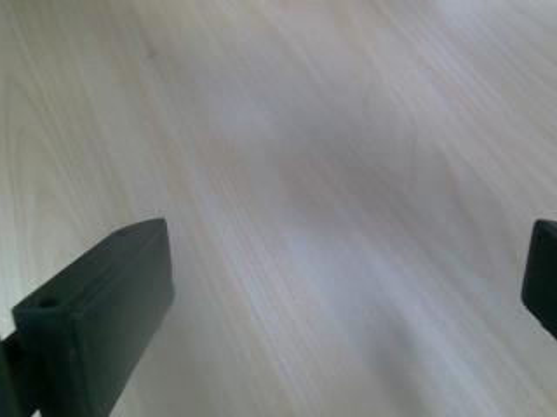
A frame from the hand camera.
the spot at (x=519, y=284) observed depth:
160 millimeters
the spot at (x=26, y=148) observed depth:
212 millimeters
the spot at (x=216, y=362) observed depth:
160 millimeters
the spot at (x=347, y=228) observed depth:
178 millimeters
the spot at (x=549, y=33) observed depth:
215 millimeters
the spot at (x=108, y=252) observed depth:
81 millimeters
